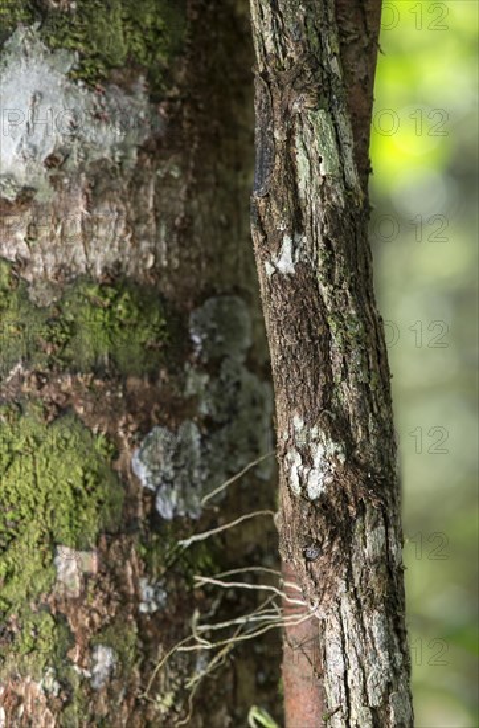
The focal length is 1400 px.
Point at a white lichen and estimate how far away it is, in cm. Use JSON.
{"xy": [222, 408], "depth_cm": 62.5}
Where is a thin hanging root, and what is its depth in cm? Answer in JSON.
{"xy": [249, 634], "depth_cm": 61.9}
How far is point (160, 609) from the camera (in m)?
0.591
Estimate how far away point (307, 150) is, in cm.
51.7
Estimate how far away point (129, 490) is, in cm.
59.0
